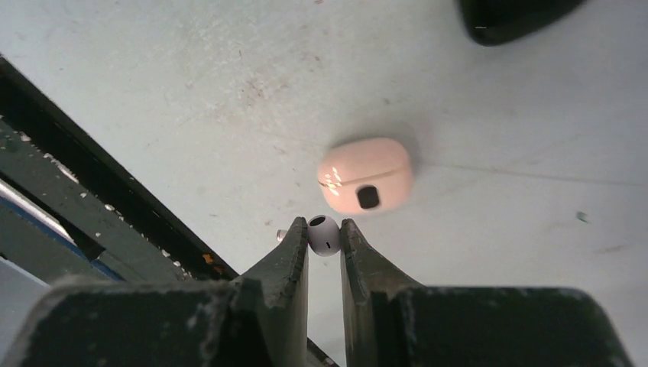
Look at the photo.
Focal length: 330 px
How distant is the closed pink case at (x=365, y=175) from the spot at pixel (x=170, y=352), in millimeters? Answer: 156 mm
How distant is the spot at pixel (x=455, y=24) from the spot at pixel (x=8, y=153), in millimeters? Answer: 273 mm
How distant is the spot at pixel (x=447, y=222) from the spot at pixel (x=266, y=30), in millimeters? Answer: 168 mm
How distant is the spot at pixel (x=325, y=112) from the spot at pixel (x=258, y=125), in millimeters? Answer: 40 mm
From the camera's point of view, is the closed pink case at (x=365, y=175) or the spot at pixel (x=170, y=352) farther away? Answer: the closed pink case at (x=365, y=175)
